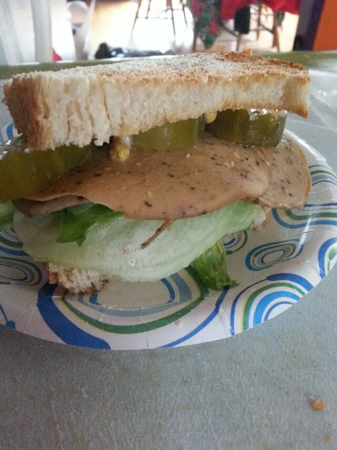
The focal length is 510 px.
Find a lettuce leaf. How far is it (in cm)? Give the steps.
Location: (129, 238)
Opposite edges: (24, 249), (262, 213)
Size in the image = sqrt((262 - 24)**2 + (249 - 213)**2) = 241 px
Actual size ~ 8.9 cm
Distance = focal length * actual size / size in the image = 510 * 8.9 / 241 = 18.8 cm
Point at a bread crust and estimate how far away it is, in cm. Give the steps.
Location: (147, 94)
Opposite edges: (10, 111), (309, 77)
Size in the image = sqrt((309 - 10)**2 + (111 - 77)**2) = 301 px
Actual size ~ 10.4 cm
Distance = focal length * actual size / size in the image = 510 * 10.4 / 301 = 17.6 cm
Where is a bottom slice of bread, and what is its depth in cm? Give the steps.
Location: (76, 279)
Opposite edges: (48, 273), (103, 284)
Size in the image = sqrt((103 - 48)**2 + (284 - 273)**2) = 56 px
Actual size ~ 2.0 cm
Distance = focal length * actual size / size in the image = 510 * 2.0 / 56 = 18.2 cm
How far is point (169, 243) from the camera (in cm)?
19.0
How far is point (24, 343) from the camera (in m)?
0.178
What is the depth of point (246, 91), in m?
0.192
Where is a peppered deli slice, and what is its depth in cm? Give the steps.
Location: (174, 180)
Opposite edges: (28, 197), (306, 169)
Size in the image = sqrt((306 - 28)**2 + (197 - 169)**2) = 279 px
Actual size ~ 10.0 cm
Distance = focal length * actual size / size in the image = 510 * 10.0 / 279 = 18.3 cm
